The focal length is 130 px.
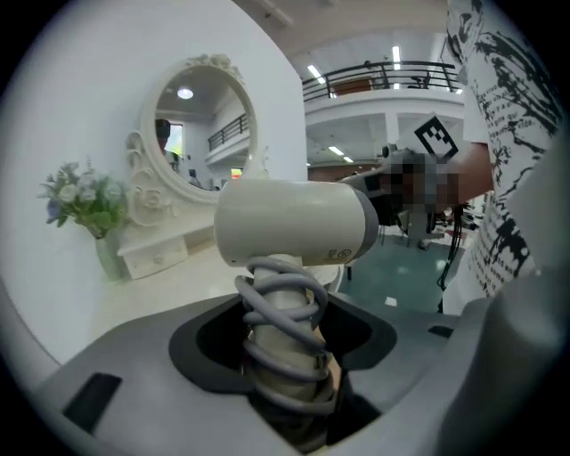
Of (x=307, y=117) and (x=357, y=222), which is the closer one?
(x=357, y=222)

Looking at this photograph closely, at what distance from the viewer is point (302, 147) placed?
3.631 feet

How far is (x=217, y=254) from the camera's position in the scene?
389mm

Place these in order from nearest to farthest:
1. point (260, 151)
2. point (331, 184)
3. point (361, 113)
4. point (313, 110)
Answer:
1. point (331, 184)
2. point (260, 151)
3. point (361, 113)
4. point (313, 110)

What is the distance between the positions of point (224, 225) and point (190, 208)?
478 millimetres

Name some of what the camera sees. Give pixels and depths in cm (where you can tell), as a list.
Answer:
- grey cord [279, 320]
- hair dryer [294, 233]: 8.1 cm

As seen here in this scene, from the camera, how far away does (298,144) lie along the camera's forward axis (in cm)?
104.8

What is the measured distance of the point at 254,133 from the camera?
0.603 meters

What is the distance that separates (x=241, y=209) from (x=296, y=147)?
1.156m

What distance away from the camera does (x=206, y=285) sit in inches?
10.11

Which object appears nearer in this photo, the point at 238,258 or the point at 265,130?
the point at 238,258

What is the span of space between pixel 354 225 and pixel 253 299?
0.256 ft

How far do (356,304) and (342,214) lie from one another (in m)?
0.056

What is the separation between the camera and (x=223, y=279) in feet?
0.917

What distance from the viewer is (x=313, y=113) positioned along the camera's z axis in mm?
2363

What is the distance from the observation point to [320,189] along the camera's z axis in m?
0.091

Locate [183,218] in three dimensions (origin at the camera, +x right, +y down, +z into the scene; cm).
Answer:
(-36.2, -3.3, 41.2)

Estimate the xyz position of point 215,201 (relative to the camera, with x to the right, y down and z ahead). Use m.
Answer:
(-0.283, -0.106, 0.505)
